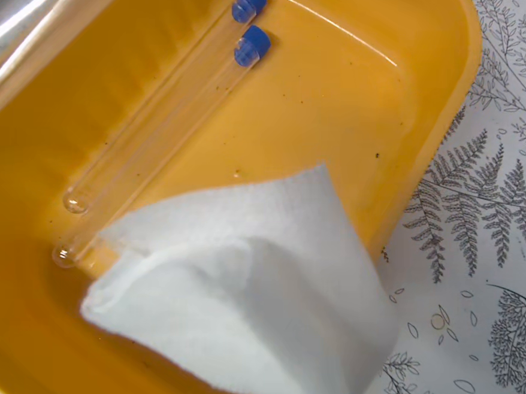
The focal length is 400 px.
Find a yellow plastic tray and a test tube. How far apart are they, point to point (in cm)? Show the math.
Yellow plastic tray: pixel (351, 97), depth ≈ 24.2 cm
Test tube: pixel (188, 106), depth ≈ 23.3 cm
Difference across the image ≈ 9.6 cm
Depth difference = 24.2 - 23.3 = 0.9 cm
Total distance = √(difference across the image² + depth difference²) = √(9.6² + 0.9²) = 9.6 cm
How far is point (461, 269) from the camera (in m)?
0.222
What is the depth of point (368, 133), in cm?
23.7
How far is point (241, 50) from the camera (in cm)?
23.4
